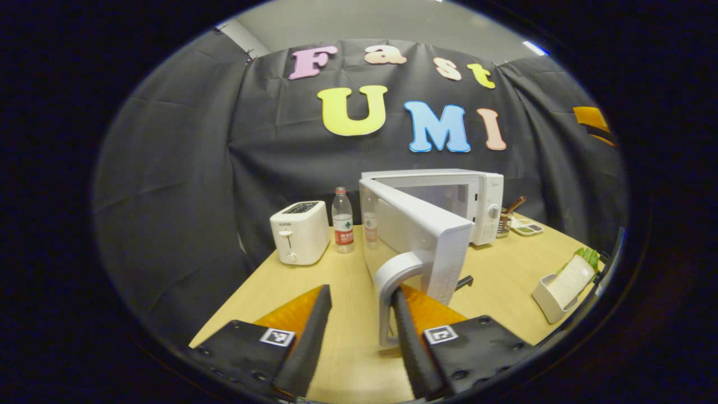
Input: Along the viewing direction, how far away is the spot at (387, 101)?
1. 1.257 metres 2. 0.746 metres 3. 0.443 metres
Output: 2
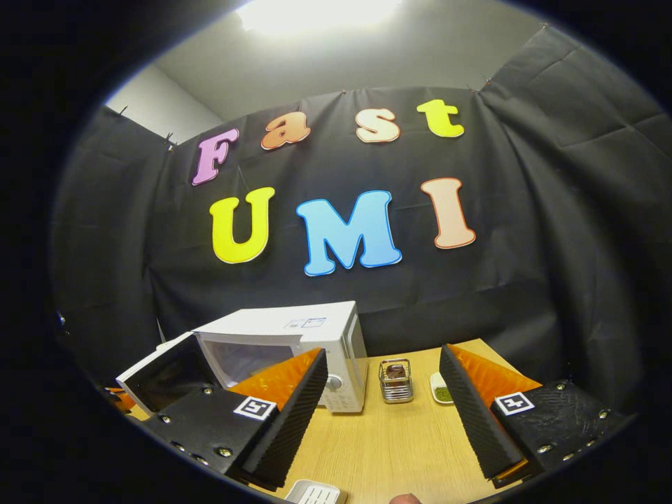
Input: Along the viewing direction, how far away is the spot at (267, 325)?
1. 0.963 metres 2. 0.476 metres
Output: 2
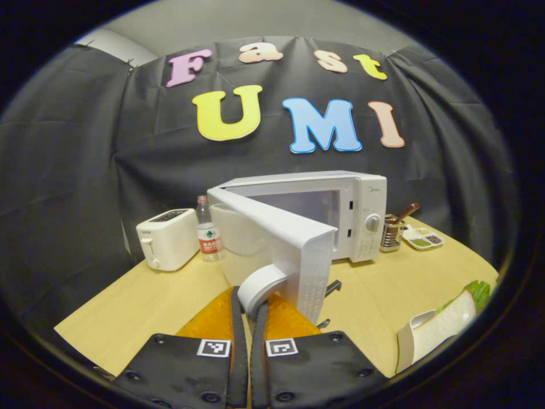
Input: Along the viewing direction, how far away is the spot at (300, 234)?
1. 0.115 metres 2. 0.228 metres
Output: 1
